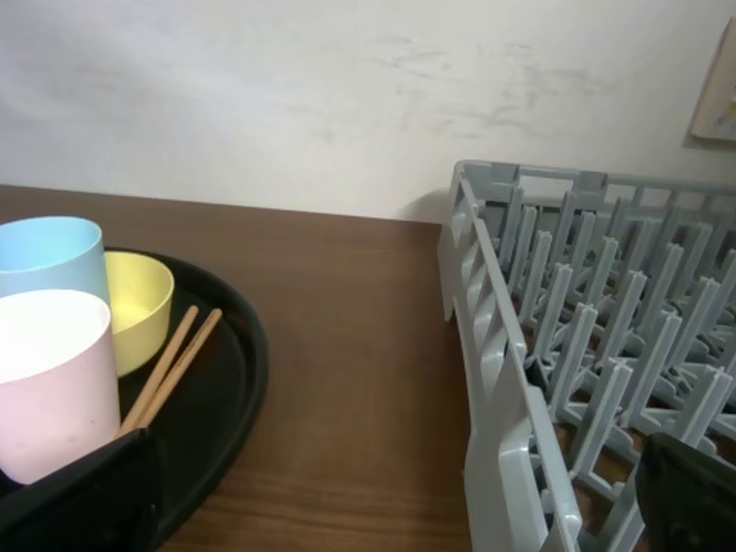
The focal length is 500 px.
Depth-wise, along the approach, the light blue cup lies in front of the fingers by 24.4 centimeters.
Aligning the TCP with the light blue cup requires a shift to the left.
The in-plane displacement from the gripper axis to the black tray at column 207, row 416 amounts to 12.4 centimeters to the left and 14.4 centimeters down.
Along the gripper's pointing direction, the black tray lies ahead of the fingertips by 17.9 centimeters.
